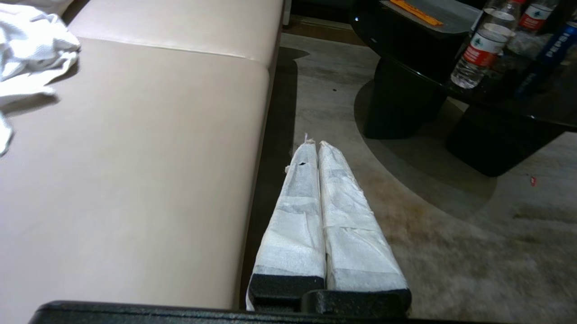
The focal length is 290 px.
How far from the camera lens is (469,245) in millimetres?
921

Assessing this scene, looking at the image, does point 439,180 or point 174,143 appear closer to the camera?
point 174,143

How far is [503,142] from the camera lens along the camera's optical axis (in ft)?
3.41

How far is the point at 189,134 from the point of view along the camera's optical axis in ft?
1.54

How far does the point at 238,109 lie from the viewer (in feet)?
1.77

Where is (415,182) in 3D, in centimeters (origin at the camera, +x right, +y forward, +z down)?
(46.9, 107.5, 5.8)

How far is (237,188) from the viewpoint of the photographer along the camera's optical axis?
42.0cm

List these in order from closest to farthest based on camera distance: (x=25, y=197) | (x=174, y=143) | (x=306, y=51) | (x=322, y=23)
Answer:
(x=25, y=197), (x=174, y=143), (x=306, y=51), (x=322, y=23)

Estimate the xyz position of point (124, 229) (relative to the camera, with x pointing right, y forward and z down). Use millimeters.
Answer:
(-191, 342, 73)

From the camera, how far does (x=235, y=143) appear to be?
0.48 metres

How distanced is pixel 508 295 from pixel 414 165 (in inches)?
19.92

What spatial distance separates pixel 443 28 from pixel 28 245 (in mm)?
1199

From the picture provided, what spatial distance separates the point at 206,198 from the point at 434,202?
0.89 meters

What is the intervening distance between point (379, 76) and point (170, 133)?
78.1 cm

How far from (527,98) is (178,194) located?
861 millimetres

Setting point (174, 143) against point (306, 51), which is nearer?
point (174, 143)

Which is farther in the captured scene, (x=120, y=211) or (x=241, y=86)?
(x=241, y=86)

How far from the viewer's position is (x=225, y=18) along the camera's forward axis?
810 mm

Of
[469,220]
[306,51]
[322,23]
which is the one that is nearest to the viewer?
[469,220]

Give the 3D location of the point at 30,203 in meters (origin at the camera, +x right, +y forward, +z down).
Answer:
(-0.304, 0.345, 0.043)

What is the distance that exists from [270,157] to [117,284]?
783 millimetres

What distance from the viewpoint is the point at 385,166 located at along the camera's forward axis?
3.652ft

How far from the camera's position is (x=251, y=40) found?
2.458 ft
